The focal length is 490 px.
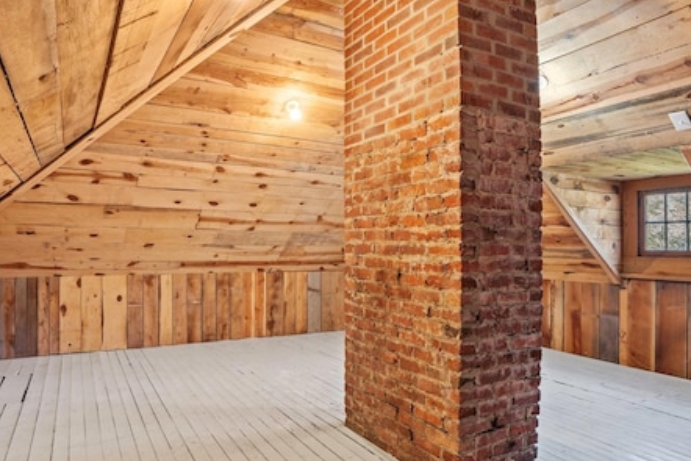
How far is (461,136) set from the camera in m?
2.07

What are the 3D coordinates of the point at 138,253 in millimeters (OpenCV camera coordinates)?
(-2020, 229, 4639)

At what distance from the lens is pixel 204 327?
5.23m

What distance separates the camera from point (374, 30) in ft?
8.57

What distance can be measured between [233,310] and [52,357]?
1830 millimetres

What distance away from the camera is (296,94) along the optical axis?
368 centimetres

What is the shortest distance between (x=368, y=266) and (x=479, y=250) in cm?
68

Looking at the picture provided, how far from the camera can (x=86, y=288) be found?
4.65m

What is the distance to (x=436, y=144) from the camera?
218cm

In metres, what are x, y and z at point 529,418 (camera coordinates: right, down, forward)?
(0.83, 0.86, 2.27)

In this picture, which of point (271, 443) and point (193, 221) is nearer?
point (271, 443)

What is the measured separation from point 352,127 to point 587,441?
2145 millimetres

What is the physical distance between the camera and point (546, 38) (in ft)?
9.62

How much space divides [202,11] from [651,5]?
2.10 m

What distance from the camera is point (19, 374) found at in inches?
151

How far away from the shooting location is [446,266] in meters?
2.11

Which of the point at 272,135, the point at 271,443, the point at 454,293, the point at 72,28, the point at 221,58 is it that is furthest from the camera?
the point at 272,135

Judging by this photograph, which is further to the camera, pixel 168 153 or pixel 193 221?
pixel 193 221

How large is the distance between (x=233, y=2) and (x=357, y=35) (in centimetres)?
85

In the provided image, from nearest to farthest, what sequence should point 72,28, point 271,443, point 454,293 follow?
point 72,28, point 454,293, point 271,443

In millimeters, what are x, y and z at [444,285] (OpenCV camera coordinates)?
(419, 236, 2119)

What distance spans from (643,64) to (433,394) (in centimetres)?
208

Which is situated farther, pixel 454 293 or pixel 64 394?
pixel 64 394
